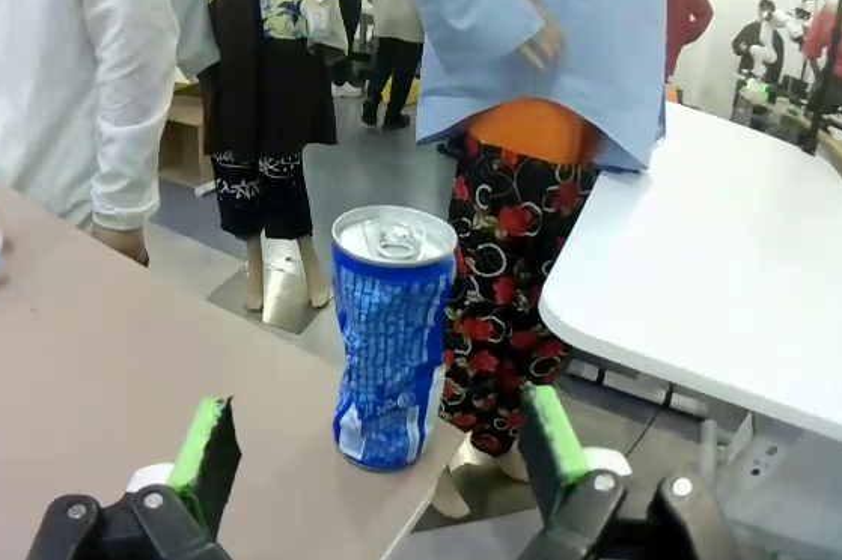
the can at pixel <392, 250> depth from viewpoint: 21.1 cm.
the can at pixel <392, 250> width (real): 4.3 cm.
